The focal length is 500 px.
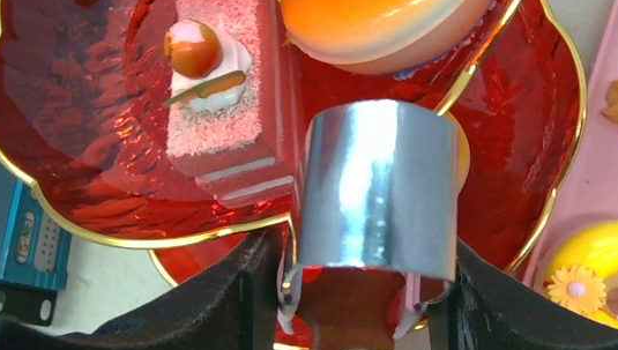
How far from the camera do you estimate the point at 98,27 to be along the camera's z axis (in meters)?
0.202

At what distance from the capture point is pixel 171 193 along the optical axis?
0.157 meters

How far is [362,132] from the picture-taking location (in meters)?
0.097

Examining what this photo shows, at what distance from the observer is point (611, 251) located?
185 mm

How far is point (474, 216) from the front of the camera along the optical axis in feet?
0.763

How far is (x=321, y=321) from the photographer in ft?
0.379

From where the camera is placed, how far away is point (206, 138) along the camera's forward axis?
0.128m

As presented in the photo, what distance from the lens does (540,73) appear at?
23.2 cm

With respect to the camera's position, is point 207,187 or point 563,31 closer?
point 207,187

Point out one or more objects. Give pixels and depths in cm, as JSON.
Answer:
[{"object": "red three-tier stand", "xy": [68, 68], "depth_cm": 19.2}, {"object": "foil-cupped pastry", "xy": [379, 185], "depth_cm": 9.3}, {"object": "pink cake slice", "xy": [222, 91], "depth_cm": 13.0}]

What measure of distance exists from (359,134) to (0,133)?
127 mm

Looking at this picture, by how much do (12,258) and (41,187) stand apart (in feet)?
0.594

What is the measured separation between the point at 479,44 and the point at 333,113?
0.047 metres

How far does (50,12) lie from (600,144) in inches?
9.57

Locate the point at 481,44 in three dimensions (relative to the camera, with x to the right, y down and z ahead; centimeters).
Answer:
(4.3, -3.2, 12.1)

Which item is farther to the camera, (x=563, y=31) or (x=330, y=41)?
(x=563, y=31)

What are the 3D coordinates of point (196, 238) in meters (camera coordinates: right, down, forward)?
(-0.029, 0.016, 0.133)

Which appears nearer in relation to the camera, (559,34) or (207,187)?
(207,187)
